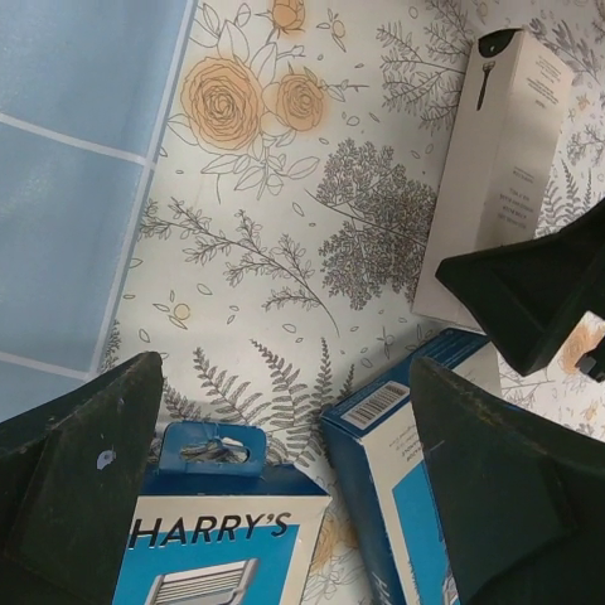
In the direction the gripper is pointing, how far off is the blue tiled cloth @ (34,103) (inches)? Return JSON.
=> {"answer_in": 3.2}
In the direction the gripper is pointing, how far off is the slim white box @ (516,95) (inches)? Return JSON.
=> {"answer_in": 7.2}
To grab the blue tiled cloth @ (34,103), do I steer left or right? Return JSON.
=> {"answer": "left"}
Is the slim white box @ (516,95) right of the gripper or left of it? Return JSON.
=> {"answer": "right"}
